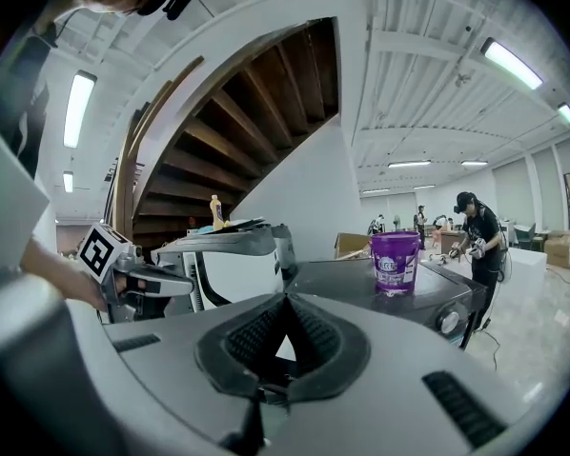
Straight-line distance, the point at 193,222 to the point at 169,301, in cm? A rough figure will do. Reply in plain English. The point at 169,301 lies at a distance from the point at 193,222 of about 148 centimeters.
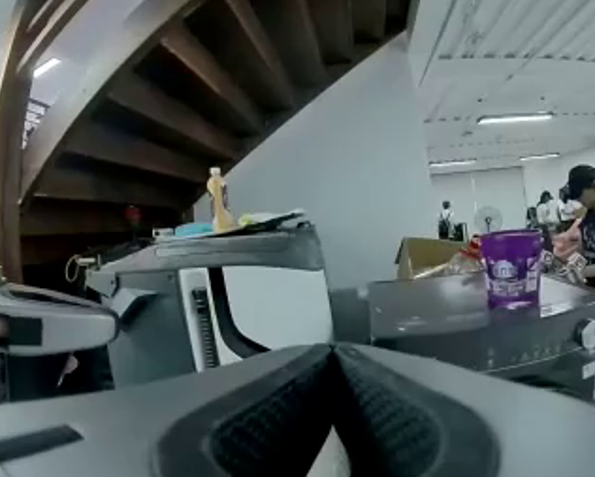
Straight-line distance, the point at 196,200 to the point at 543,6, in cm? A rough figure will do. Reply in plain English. The point at 543,6 lies at a distance from the point at 196,200 of about 318 centimeters.
